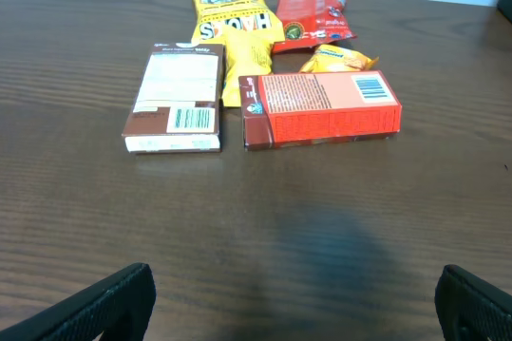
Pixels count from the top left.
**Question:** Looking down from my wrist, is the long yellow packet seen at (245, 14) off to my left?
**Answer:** Yes

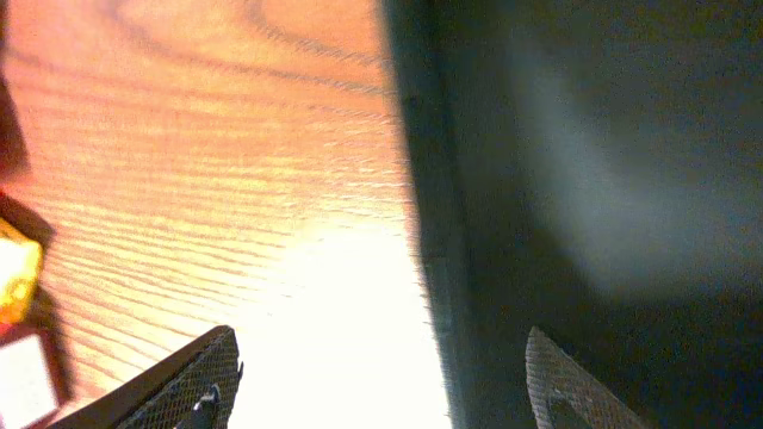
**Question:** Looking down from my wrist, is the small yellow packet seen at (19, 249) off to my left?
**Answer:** Yes

